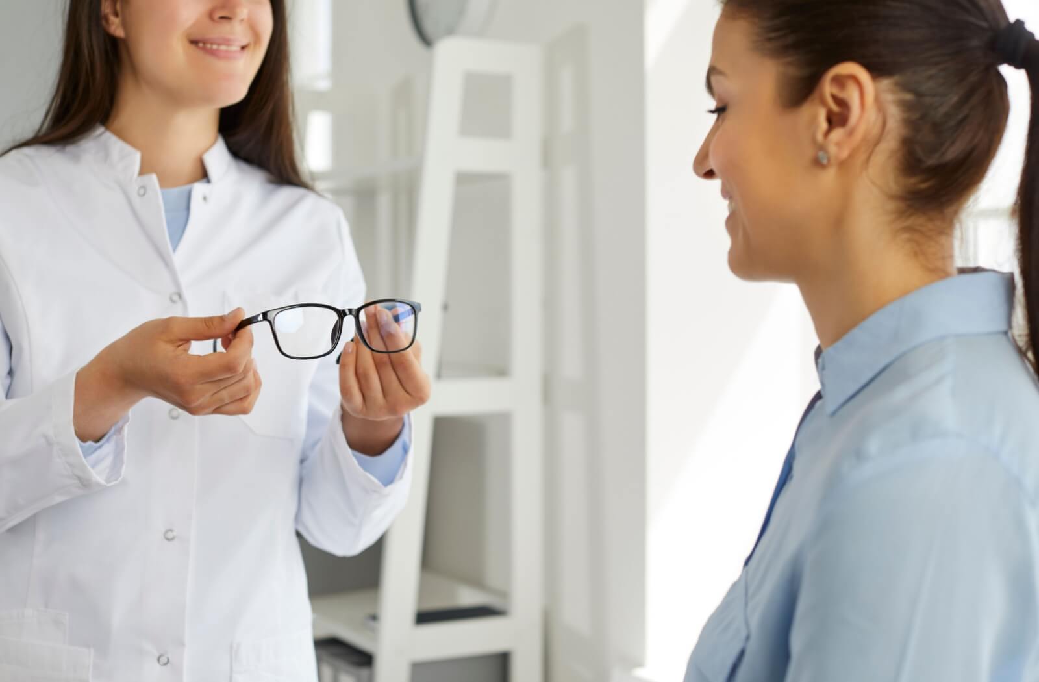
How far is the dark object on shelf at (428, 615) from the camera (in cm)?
237.9
